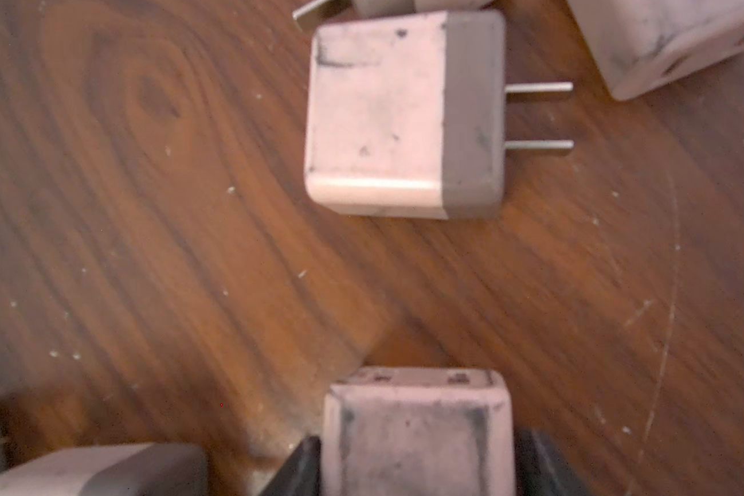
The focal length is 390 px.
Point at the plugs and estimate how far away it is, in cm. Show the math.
Pixel: (403, 114)
Edge pixels: (307, 113), (504, 115)
Apparent size = √((504 − 307)² + (115 − 113)²) = 197 px
Actual size ≈ 4.5 cm
Depth = focal length × actual size ÷ apparent size = 390 × 4.5 ÷ 197 = 8.9 cm
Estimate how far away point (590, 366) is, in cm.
9.9
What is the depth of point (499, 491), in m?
0.069
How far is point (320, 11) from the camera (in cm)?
11.2
